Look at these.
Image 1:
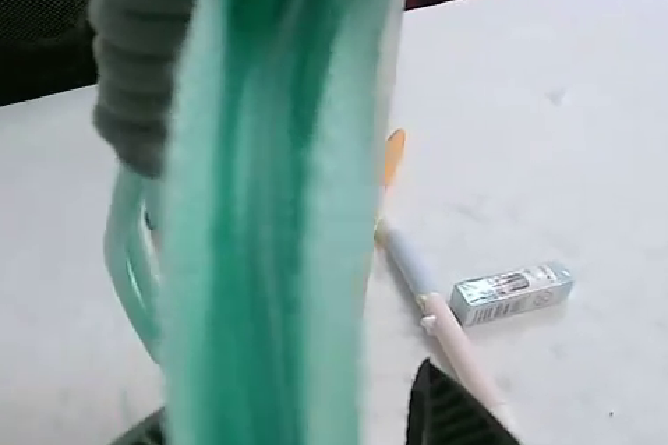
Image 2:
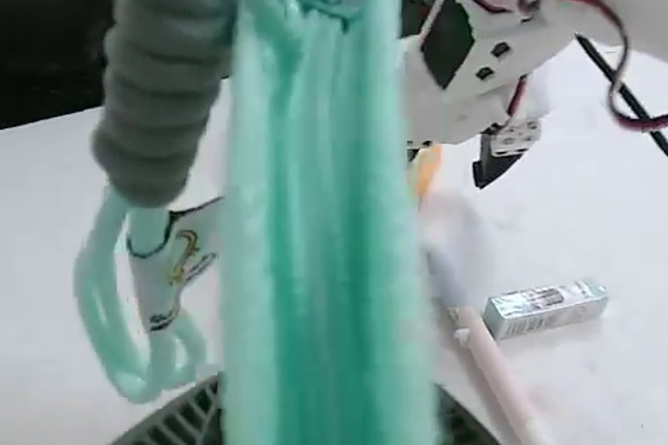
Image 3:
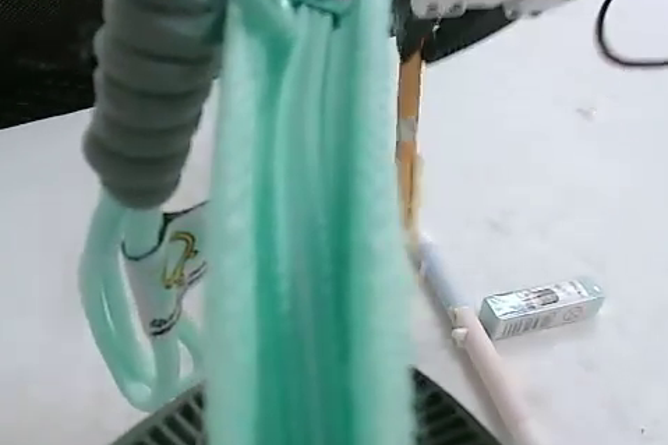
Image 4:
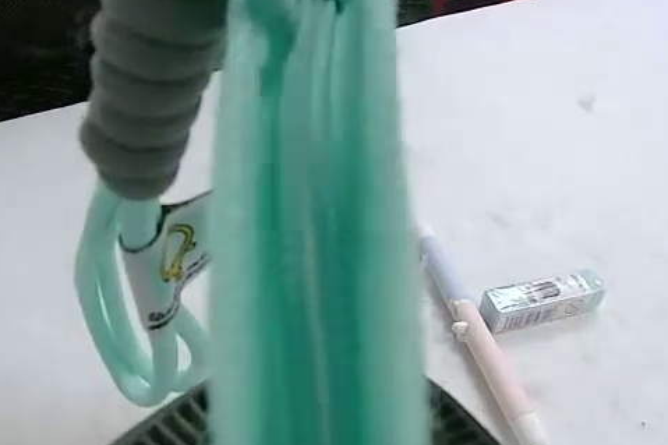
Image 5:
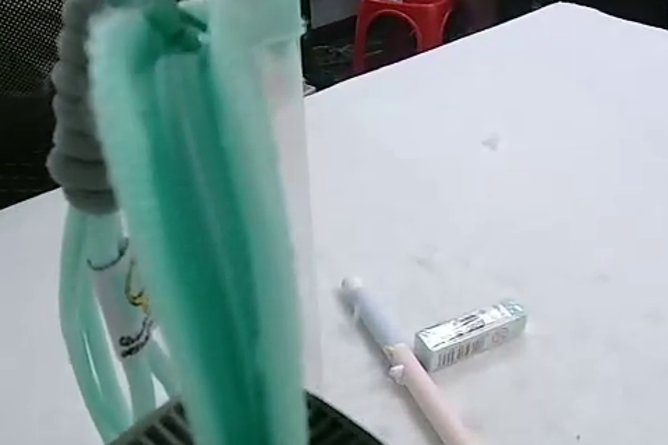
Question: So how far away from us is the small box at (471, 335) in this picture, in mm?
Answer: Close to 322 millimetres.

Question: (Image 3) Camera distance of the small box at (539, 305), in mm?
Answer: Around 307 millimetres.

